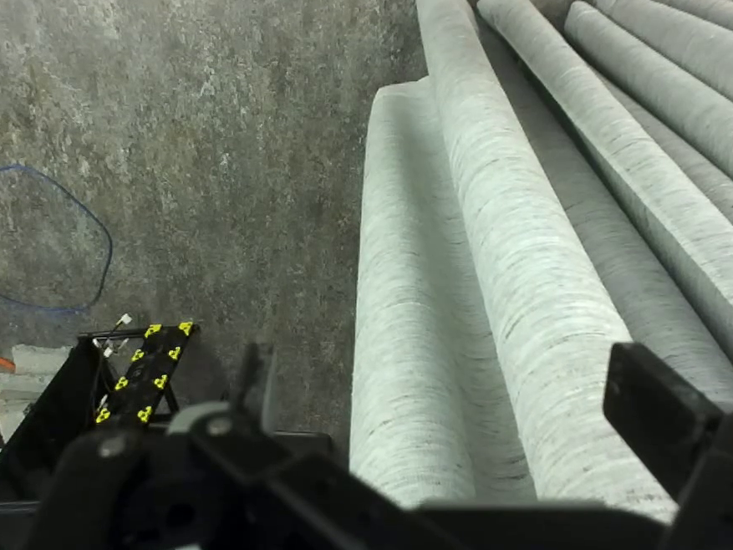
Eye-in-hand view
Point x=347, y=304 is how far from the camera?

About 1.76 meters.

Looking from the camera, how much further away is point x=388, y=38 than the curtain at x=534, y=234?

The gap is 1.04 meters.

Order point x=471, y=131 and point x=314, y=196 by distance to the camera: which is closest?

Looks like point x=471, y=131.

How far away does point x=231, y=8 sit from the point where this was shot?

About 1.41 meters.

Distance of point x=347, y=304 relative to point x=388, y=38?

Roughly 0.72 meters.

